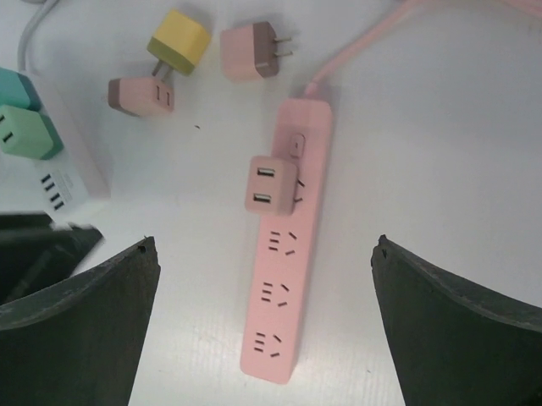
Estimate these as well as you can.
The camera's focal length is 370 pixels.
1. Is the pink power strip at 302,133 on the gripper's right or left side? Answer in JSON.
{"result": "right"}
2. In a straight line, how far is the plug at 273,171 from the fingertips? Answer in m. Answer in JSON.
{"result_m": 0.11}
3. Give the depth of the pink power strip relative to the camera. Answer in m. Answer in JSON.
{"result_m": 0.29}
